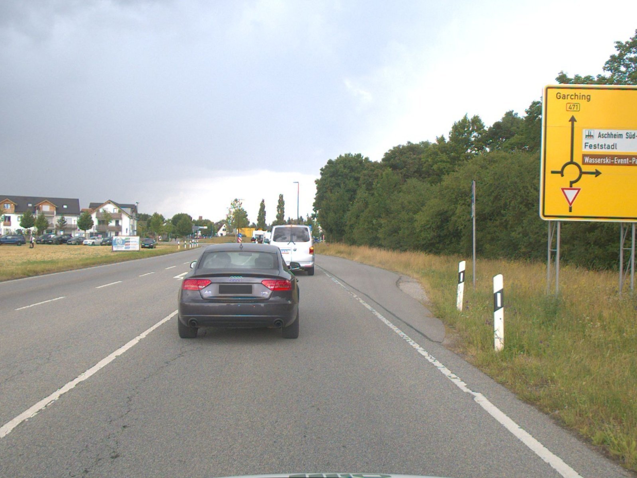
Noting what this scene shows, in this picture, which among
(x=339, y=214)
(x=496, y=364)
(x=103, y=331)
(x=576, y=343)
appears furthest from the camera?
(x=339, y=214)

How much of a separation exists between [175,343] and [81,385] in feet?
8.51

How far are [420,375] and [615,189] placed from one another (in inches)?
375

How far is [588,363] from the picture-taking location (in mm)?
7707

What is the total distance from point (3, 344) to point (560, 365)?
7.38 meters

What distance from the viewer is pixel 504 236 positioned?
34.5 meters

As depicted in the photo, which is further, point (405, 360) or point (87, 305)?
point (87, 305)

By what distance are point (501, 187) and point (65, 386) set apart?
3037cm

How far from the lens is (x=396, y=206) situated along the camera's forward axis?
187ft

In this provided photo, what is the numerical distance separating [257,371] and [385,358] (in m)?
1.76

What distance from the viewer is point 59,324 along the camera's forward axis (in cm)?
1104

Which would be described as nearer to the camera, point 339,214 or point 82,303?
point 82,303

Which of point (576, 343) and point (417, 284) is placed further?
point (417, 284)

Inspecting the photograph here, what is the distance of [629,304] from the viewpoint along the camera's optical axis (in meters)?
11.4

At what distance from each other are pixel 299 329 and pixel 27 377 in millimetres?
4394

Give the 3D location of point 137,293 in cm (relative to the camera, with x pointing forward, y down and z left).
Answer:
(1738, 140, 493)

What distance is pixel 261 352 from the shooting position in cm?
852

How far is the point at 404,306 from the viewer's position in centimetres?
1465

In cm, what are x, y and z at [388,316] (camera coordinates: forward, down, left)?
(1264, 145, -137)

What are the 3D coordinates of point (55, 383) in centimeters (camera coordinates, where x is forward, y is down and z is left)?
(668, 144, 274)

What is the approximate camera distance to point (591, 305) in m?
12.1

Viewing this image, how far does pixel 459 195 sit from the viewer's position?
3923 cm

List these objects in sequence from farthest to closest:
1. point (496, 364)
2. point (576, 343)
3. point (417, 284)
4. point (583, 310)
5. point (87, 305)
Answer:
point (417, 284)
point (87, 305)
point (583, 310)
point (576, 343)
point (496, 364)
